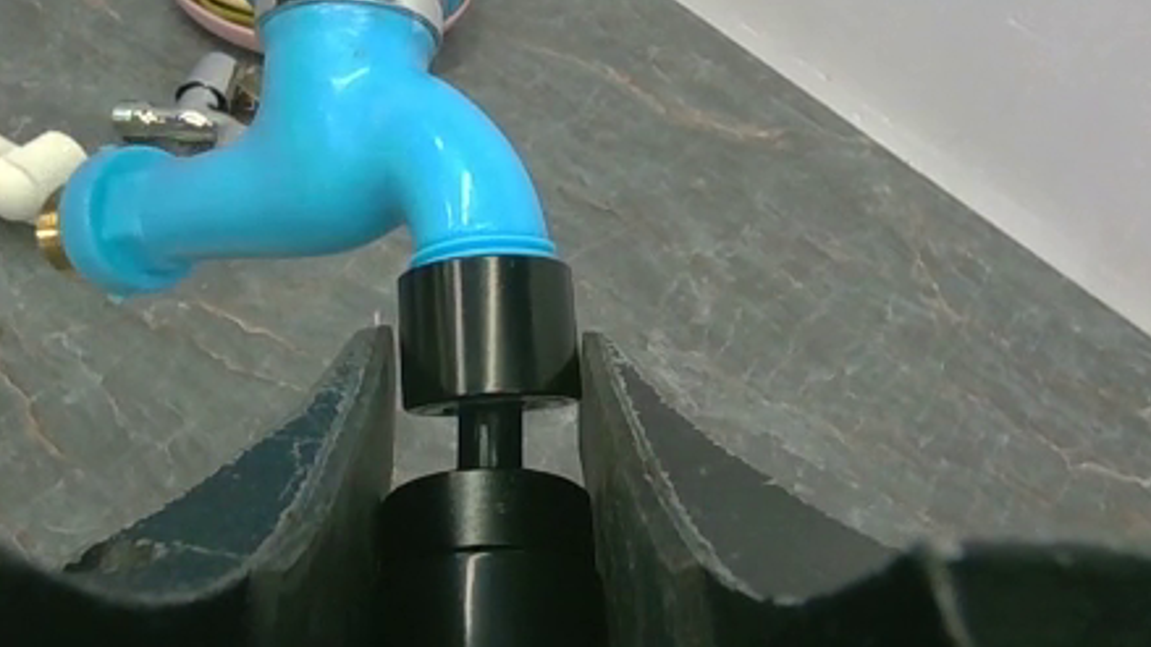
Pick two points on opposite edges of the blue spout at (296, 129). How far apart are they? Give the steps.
Real span ~ 3.7 cm
Opposite edges: (286, 9), (308, 254)
Span in pixels = sqrt((308 - 286)**2 + (254 - 9)**2) = 246 px
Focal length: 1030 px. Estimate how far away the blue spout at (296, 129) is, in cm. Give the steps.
Depth = focal length * real span / span in pixels = 1030 * 3.7 / 246 = 15.5 cm
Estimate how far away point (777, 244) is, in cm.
56.5
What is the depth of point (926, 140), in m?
0.664
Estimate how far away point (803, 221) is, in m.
0.587
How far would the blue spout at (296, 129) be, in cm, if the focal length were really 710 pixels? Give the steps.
Depth = focal length * real span / span in pixels = 710 * 3.7 / 246 = 10.7 cm
